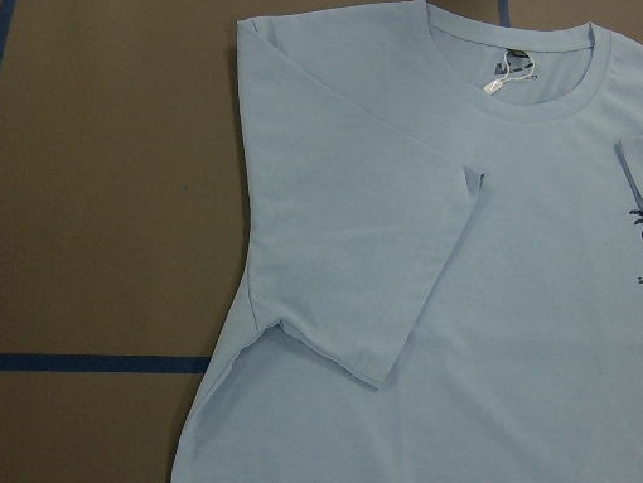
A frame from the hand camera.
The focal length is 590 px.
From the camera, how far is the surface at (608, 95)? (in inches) 19.9 in.
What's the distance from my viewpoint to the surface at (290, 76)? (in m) 0.449 m.
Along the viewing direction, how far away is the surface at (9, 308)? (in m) 0.353 m.
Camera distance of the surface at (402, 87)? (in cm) 46.8 cm.
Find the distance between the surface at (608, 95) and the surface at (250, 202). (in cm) 33.1 cm.
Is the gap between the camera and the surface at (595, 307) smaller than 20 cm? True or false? False.
